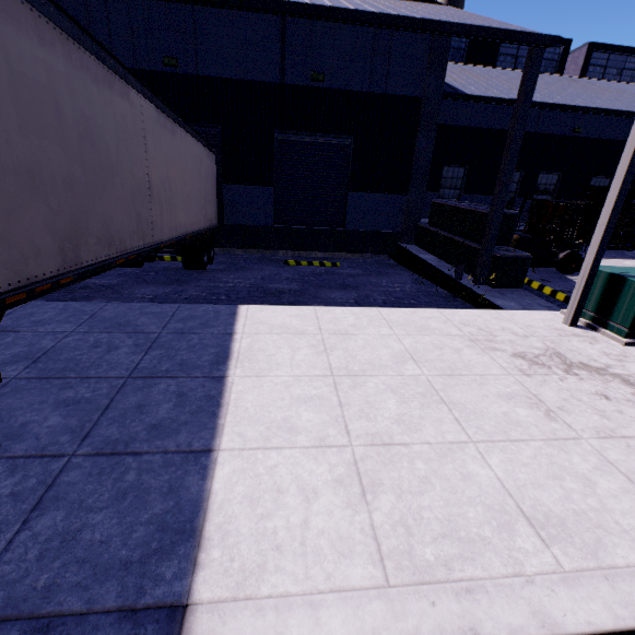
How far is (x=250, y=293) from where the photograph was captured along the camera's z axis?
9.33m

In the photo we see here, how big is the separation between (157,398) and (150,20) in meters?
13.6

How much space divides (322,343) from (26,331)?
14.2 feet

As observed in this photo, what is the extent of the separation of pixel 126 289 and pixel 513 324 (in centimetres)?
904

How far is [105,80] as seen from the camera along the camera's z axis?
4715 mm

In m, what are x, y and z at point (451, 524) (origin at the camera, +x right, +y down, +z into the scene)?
(1.03, 1.59, 2.67)

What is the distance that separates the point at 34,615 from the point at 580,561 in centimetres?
351

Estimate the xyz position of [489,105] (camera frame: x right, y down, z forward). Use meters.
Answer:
(9.34, -11.51, 18.95)

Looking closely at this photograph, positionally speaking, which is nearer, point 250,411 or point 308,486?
point 308,486

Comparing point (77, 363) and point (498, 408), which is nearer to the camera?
point (498, 408)

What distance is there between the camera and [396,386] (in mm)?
4384

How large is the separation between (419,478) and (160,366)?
3326mm

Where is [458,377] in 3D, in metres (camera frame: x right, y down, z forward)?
(1.89, 0.81, 4.67)

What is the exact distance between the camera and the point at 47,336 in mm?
5056

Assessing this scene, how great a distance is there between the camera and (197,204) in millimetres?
10225

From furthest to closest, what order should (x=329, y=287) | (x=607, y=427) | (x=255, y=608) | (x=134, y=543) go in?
(x=329, y=287) → (x=607, y=427) → (x=134, y=543) → (x=255, y=608)

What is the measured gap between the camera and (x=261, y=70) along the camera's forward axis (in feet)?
40.4

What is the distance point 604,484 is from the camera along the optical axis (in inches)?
123

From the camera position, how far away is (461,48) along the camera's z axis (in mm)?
20494

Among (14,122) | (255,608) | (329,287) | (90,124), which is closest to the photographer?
(255,608)

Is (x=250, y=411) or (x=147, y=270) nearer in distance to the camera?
(x=250, y=411)

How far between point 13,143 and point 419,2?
14.0 meters

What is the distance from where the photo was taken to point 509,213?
9843 millimetres
